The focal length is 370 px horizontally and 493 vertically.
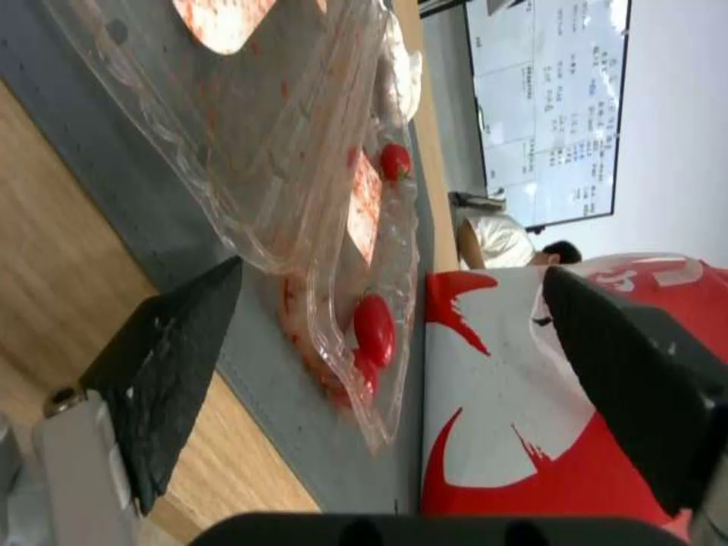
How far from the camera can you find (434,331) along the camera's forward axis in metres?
0.42

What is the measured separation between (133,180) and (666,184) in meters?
3.43

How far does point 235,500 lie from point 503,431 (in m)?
0.25

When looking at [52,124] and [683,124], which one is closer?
[52,124]

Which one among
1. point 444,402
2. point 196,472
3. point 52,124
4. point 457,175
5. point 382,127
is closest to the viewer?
point 52,124

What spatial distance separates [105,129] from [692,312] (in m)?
0.36

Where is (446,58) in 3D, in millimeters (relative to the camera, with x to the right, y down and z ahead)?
(605, -1182, 2668)

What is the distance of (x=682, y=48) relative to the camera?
2.20 meters

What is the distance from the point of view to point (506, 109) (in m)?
2.69

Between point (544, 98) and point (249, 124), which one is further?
point (544, 98)

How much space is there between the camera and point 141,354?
2.87 inches

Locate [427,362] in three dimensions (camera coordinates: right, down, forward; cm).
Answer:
(7.2, 7.3, 41.2)

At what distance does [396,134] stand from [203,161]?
0.684 feet

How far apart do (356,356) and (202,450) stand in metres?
0.08

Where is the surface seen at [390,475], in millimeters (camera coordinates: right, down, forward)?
(20, 111, 271)

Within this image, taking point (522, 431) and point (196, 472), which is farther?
point (522, 431)

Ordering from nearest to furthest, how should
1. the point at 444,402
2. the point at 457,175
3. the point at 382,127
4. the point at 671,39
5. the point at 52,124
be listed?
the point at 52,124 → the point at 382,127 → the point at 444,402 → the point at 671,39 → the point at 457,175

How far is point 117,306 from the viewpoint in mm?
91

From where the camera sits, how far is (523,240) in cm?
212.2

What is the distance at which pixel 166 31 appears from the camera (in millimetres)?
112

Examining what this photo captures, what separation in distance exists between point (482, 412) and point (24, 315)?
325mm

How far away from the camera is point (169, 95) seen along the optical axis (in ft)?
0.36

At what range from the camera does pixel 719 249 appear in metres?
2.81
